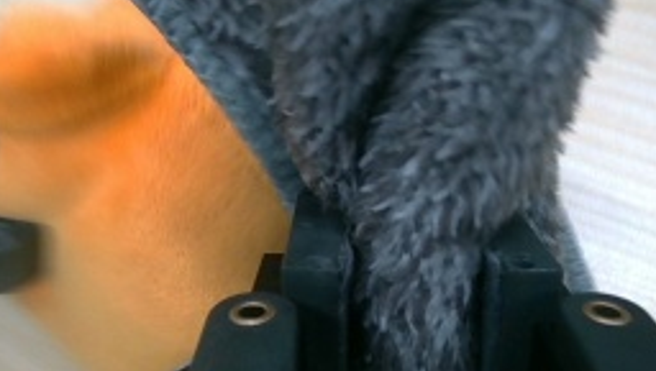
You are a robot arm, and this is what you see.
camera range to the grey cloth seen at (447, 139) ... 7.8cm
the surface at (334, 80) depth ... 8.1cm
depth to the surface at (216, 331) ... 6.8cm
